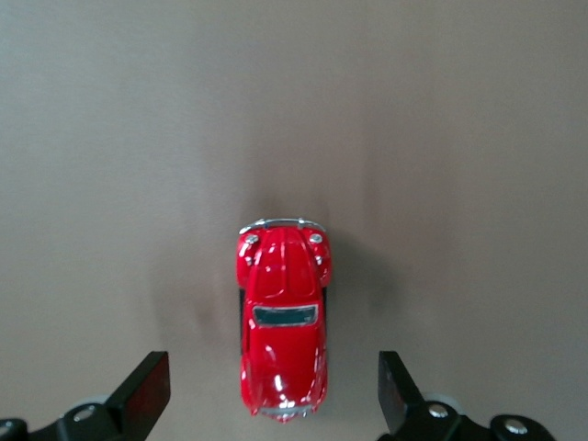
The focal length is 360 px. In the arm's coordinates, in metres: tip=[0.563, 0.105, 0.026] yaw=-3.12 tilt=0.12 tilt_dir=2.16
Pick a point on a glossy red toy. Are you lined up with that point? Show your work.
Glossy red toy: pixel (282, 253)
Where the gripper would land: (274, 359)
Gap right in the picture ≈ 0.005 m
Gap up in the picture ≈ 0.051 m
Picture right, in the arm's axes = (cos(yaw), sin(yaw)) = (cos(-3.12), sin(-3.12)) = (-1.000, -0.022)
Picture up, in the arm's axes = (-sin(yaw), cos(yaw)) = (0.022, -1.000)
Move = gap right × picture right + gap up × picture up = 0.005 × (-1.000, -0.022) + 0.051 × (0.022, -1.000) = (-0.004, -0.051) m
Target = tip + move = (0.563, 0.105) + (-0.004, -0.051) = (0.559, 0.054) m
Length of the move = √((-0.004)² + (-0.051)²) = 0.051 m
Lined up (within 0.02 m)? 0.051 ≥ 0.02, so no
